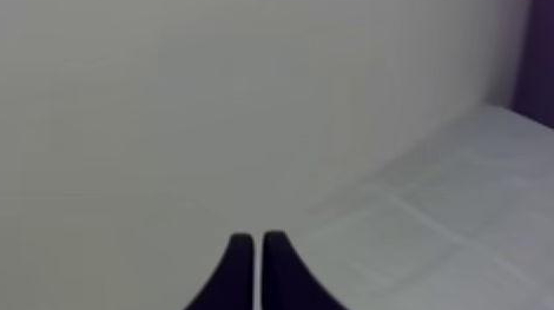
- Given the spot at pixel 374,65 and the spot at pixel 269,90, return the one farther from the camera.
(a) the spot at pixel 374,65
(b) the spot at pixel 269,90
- (a) the spot at pixel 374,65
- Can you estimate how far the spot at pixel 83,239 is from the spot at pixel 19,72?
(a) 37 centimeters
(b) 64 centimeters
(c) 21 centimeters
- (c) 21 centimeters
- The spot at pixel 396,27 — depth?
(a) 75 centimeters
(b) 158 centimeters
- (a) 75 centimeters
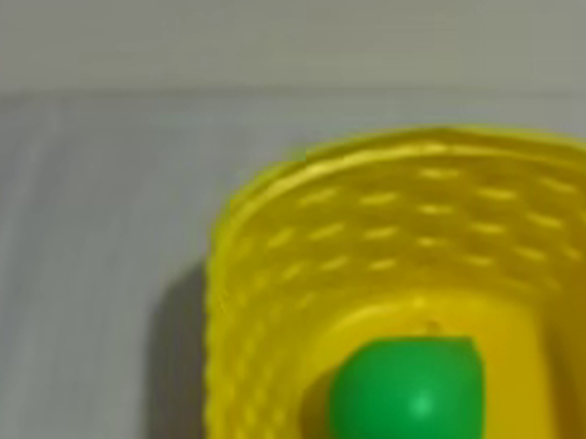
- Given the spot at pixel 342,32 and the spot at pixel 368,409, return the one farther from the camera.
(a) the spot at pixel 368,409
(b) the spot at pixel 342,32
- (b) the spot at pixel 342,32
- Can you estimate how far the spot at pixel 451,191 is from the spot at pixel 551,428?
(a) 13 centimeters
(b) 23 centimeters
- (a) 13 centimeters
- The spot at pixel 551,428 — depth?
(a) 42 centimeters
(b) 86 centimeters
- (a) 42 centimeters
